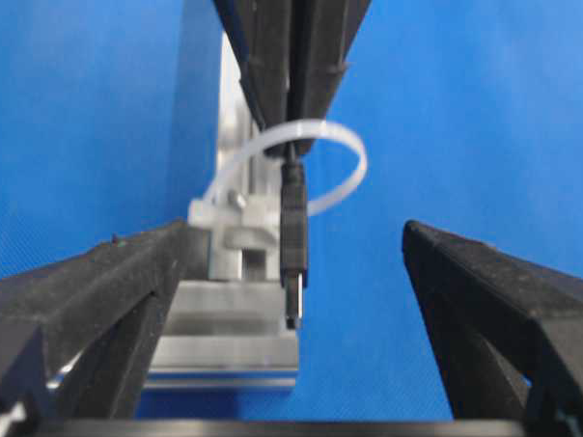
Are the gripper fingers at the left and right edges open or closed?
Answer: The gripper is open, with a wide gap between its fingers.
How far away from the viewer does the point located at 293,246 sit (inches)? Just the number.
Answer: 6.6
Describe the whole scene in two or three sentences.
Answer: A pale, blocky object with a curved white band near its top is seen against a blue background. Dark fingers reach in from the left and right edges, and another dark device comes down from the top. A slim black rod stands upright in front of the pale object.
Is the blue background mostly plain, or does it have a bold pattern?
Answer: Mostly plain
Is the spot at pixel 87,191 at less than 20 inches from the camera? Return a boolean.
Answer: True
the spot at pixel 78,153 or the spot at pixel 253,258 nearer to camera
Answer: spot at pixel 253,258
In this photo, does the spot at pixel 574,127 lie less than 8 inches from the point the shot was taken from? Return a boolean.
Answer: False
